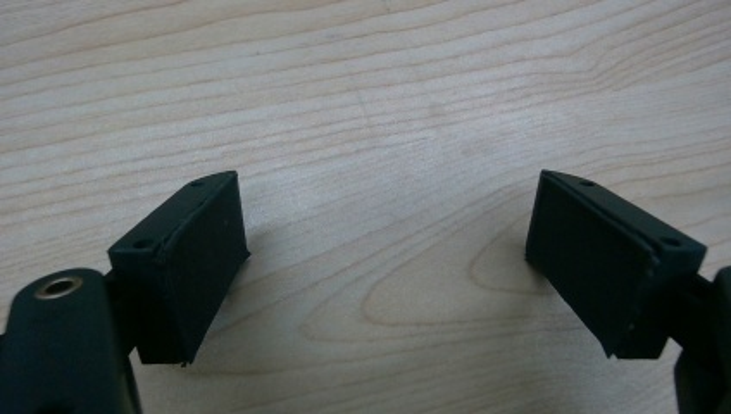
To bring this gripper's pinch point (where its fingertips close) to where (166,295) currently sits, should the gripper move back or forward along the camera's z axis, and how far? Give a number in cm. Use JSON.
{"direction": "back", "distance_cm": 4.3}

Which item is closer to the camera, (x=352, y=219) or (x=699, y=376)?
(x=699, y=376)

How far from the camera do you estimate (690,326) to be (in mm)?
65

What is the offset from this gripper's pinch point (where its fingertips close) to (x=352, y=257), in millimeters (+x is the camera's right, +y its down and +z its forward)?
(-9, 19, 1)

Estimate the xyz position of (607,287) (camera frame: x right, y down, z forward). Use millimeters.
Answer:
(49, 16, 76)

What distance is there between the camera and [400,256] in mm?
109

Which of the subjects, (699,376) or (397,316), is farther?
(397,316)

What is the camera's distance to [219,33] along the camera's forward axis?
14.3cm

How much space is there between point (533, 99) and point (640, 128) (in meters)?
0.038

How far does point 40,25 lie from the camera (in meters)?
0.141

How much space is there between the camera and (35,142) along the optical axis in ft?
0.398

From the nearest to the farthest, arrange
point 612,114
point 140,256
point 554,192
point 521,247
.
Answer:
point 140,256 < point 554,192 < point 521,247 < point 612,114

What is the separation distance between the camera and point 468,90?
135 mm

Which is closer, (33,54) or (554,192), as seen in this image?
(554,192)

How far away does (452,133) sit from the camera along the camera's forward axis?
5.02 inches

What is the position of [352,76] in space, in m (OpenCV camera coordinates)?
(-0.005, -0.048, 0.136)

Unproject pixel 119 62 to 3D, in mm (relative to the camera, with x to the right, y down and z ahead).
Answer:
(-90, -53, 136)

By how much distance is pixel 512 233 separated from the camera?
11.3 cm

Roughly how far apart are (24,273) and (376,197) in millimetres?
102

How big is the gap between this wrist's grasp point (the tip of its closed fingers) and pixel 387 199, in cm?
1.0

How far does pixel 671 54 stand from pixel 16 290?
0.766 feet

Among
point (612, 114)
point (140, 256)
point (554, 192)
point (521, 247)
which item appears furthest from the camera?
point (612, 114)

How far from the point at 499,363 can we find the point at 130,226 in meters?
0.112

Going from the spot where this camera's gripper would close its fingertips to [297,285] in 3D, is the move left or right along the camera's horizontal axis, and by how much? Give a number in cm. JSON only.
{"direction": "left", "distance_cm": 2.4}

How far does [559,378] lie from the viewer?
98mm

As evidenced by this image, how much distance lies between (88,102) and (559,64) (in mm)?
171

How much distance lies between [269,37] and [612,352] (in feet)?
0.476
